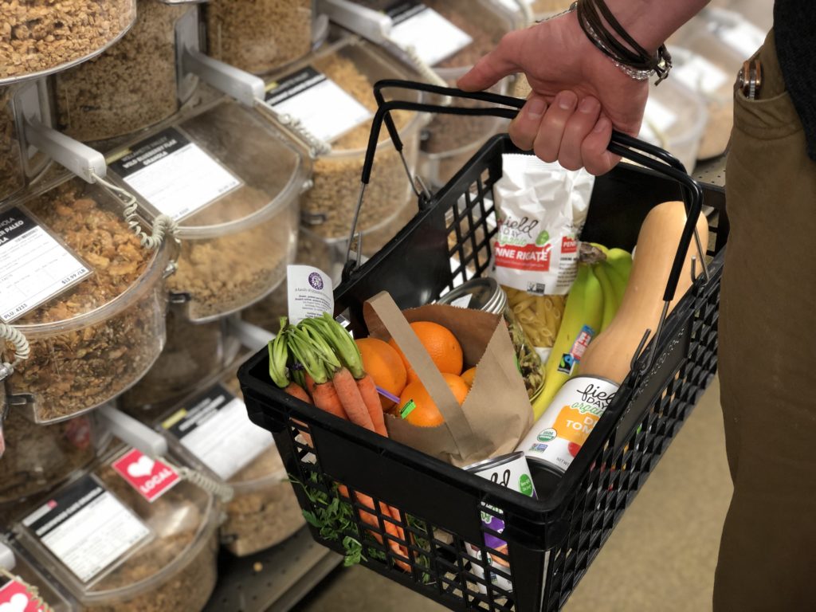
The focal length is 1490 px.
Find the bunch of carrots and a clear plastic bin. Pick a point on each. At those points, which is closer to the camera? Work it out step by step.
Bunch of carrots: pixel (335, 394), depth ≈ 141.3 cm
Clear plastic bin: pixel (237, 215), depth ≈ 185.5 cm
Depths: 141.3 < 185.5
Answer: bunch of carrots
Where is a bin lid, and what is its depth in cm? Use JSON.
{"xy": [212, 169], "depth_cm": 188.0}
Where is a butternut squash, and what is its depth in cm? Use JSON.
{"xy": [644, 292], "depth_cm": 162.6}
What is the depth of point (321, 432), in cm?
138.6
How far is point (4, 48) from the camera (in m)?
1.49
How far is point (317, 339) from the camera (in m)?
1.41
